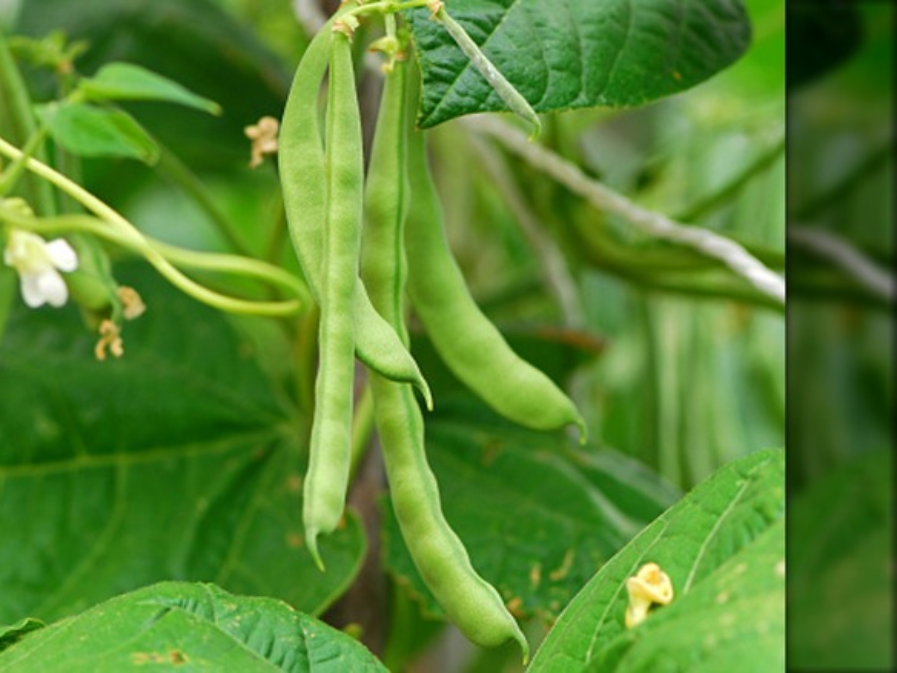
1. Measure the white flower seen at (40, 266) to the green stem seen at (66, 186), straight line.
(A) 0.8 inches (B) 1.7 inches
A
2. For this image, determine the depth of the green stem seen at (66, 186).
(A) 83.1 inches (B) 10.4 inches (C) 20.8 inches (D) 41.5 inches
C
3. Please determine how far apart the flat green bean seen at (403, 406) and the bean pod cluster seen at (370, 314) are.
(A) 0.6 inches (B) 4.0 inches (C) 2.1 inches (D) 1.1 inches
D
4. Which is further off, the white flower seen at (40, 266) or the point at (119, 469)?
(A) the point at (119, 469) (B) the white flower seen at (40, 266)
A
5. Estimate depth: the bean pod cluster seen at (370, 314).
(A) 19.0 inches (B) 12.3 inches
A
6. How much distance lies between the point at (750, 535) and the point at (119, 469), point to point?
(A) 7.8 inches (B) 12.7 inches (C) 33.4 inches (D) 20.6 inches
A
